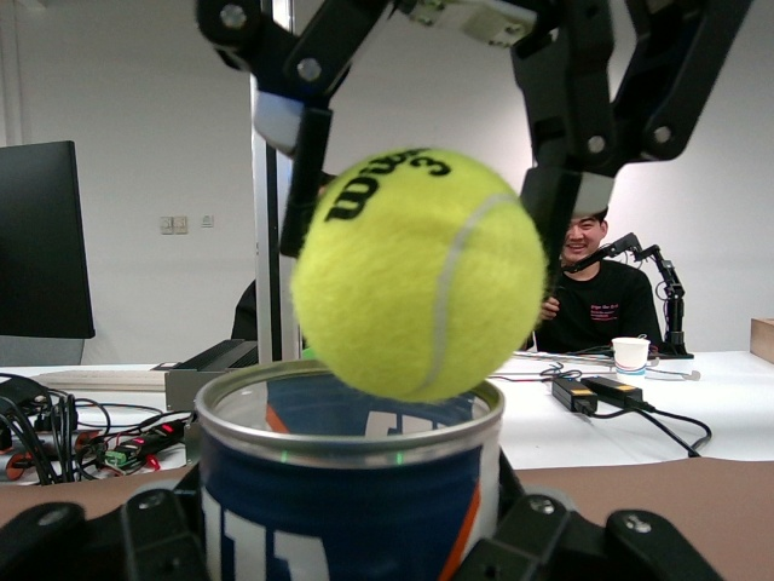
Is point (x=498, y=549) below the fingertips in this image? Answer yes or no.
yes

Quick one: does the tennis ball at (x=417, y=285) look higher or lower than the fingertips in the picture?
higher

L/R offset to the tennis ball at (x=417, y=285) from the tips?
1.6 centimeters to the right

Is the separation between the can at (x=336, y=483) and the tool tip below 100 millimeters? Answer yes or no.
yes

